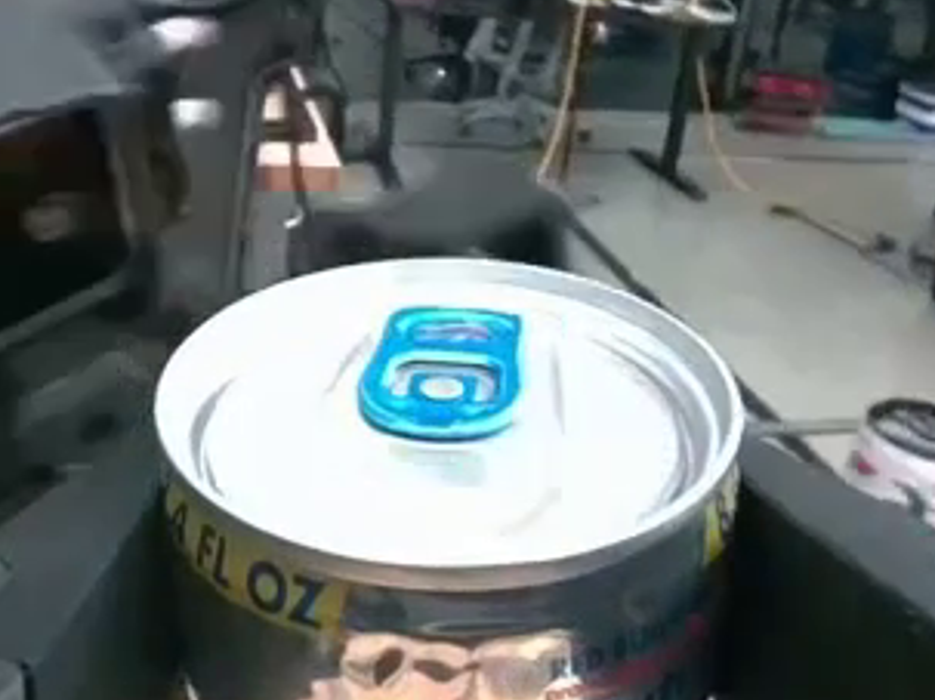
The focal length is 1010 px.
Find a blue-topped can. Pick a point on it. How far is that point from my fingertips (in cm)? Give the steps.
Where the fingertips would meet: at (455, 463), depth ≈ 10.9 cm
Blue-topped can: at (448, 424), depth ≈ 8.7 cm
Ahead = object depth - fingertip depth = 8.7 - 10.9 = -2.2 cm
Right of the fingertips ≈ -0.3 cm
Down from the fingertips ≈ -0.7 cm
Distance = sqrt(ahead^2 + right^2 + down^2) = sqrt((-2.2)^2 + (-0.3)^2 + (-0.7)^2) = 2.3 cm
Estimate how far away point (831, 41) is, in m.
4.774
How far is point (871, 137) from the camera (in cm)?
490.3
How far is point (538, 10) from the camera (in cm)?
433.6
